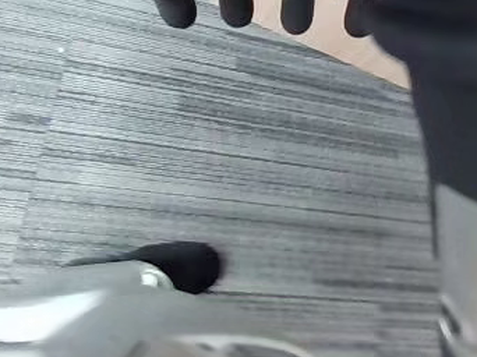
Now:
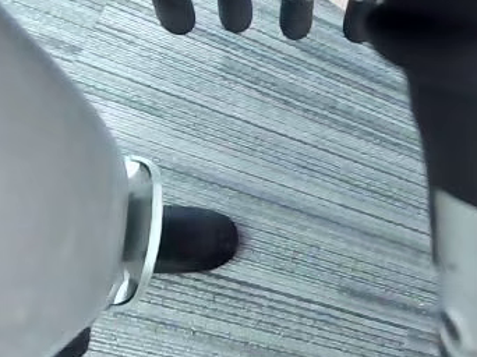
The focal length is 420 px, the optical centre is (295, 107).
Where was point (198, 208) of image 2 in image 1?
[182, 242]
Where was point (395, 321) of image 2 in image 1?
[367, 298]
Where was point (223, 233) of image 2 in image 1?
[207, 258]
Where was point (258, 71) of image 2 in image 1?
[214, 103]
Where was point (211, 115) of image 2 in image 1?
[177, 153]
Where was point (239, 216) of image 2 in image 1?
[218, 238]
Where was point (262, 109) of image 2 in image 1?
[223, 138]
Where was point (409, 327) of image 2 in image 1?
[379, 300]
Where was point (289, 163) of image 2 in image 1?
[254, 182]
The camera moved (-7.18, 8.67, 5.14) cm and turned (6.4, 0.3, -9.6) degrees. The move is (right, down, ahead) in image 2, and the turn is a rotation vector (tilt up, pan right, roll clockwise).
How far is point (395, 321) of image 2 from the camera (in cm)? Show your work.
Same point in image 1: (367, 298)
Lens distortion: small
With the camera's turn undone = (367, 298) rotated by (-6.4, -0.3, 9.6) degrees = (330, 368)
Parallax in x = 330 − 395 = -65 px
Pixels from centre = 330 − 295 = 35 px
Depth = (focal length × move right − pixels from centre × move ahead) / parallax = (420 × (-7.18) − 35 × 5.14) / (-65) = (-3015.6 − 179.9) / (-65) = -3195.5 / (-65) = 49.2 cm
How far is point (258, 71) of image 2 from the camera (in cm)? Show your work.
Same point in image 1: (214, 103)
Lens distortion: small
With the camera's turn undone = (214, 103) rotated by (-6.4, -0.3, 9.6) degrees = (209, 136)
Parallax in y = 136 − 71 = 65 px
Pixels from centre = 136 − 107 = 29 px
Depth = (focal length × move down − pixels from centre × move ahead) / parallax = (420 × 8.67 − 29 × 5.14) / 65 = (3641.4 − 149.06) / 65 = 3492.34 / 65 = 53.7 cm
